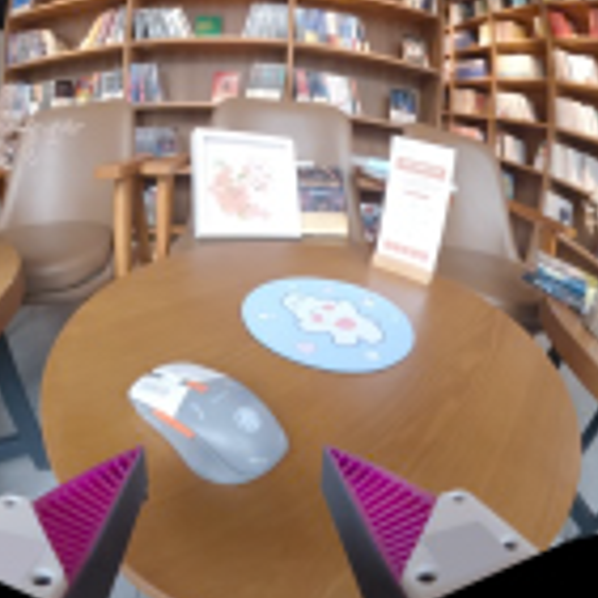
### How far is the spot at <57, 451> to the spot at <74, 171>?
1. 628 mm
2. 1080 mm
3. 365 mm
4. 1860 mm
2. 1080 mm

### Relative to the camera, is the spot at <112, 494> farther off than the spot at <74, 171>?
1. No
2. Yes
1. No

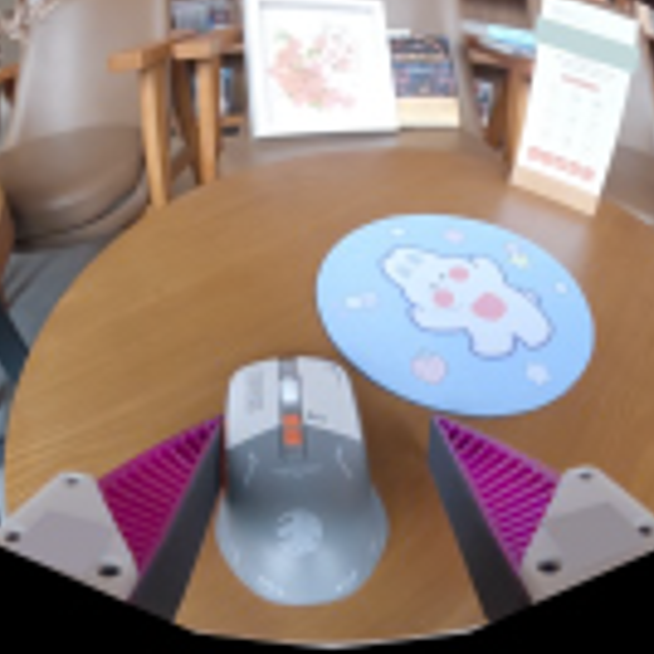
### How far is the spot at <329, 305> to the spot at <85, 539>?
1. 431 mm
2. 606 mm
3. 218 mm
4. 307 mm
3. 218 mm

### Relative to the camera, is the spot at <353, 265> farther off than the spot at <90, 436>?
1. No
2. Yes
2. Yes

